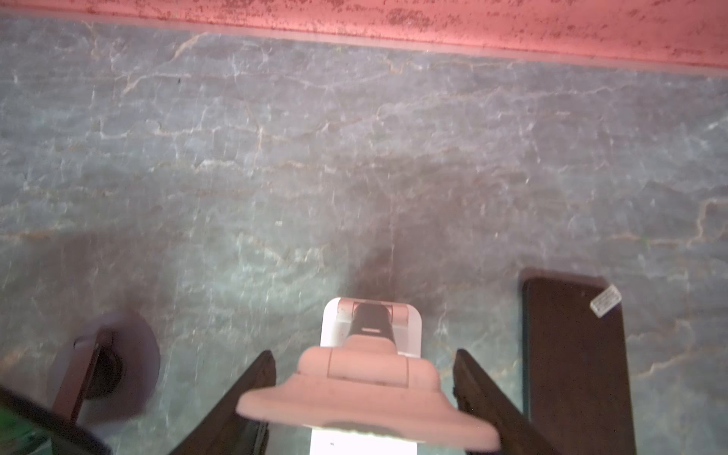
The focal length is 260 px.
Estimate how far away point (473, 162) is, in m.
0.25
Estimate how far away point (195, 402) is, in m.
0.20
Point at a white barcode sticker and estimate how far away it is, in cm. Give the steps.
Position in the image: (607, 299)
Opposite edges: (593, 311), (618, 291)
Span in pixels = √((618 - 593)² + (311 - 291)²) = 32 px
Physical span ≈ 2.6 cm
Depth = focal length × physical span / span in pixels = 260 × 2.6 / 32 = 21.1 cm
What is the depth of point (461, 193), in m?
0.24
